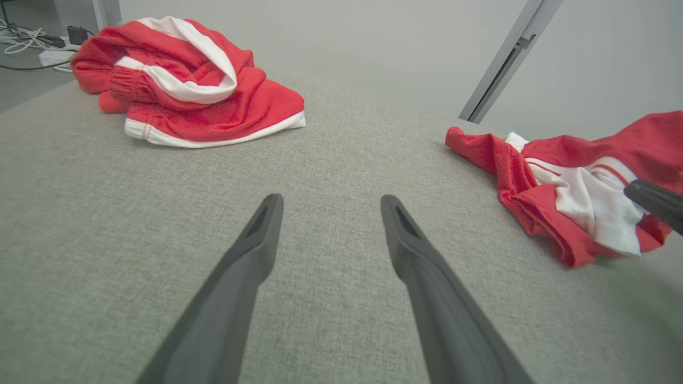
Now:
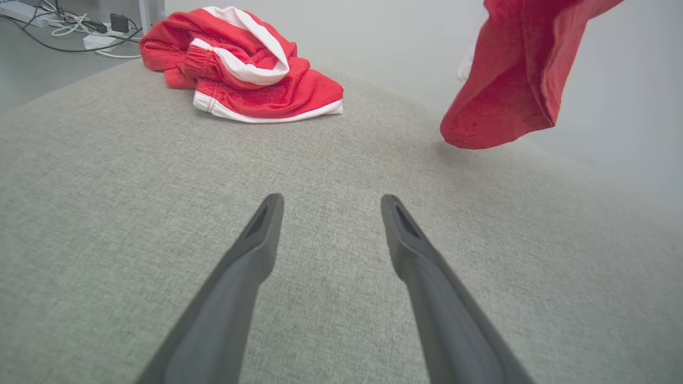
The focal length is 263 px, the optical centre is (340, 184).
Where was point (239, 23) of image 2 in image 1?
[179, 35]
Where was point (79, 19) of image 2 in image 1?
[33, 34]
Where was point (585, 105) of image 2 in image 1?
[560, 93]
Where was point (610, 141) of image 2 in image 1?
[587, 127]
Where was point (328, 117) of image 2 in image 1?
[289, 132]
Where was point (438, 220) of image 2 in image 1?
hidden
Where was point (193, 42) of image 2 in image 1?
[120, 62]
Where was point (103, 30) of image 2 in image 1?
[61, 44]
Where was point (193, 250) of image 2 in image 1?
[117, 321]
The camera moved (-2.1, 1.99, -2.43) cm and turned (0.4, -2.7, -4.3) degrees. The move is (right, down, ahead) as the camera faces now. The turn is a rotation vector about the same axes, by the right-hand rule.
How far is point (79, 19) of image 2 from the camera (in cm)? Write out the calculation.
Same point in image 1: (33, 34)
Lens distortion: too large to triangulate
Depth by eye ≈ 107.7 cm
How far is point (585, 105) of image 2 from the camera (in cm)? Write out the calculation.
Same point in image 1: (560, 93)
Lens distortion: too large to triangulate
Depth by eye ≈ 66.0 cm
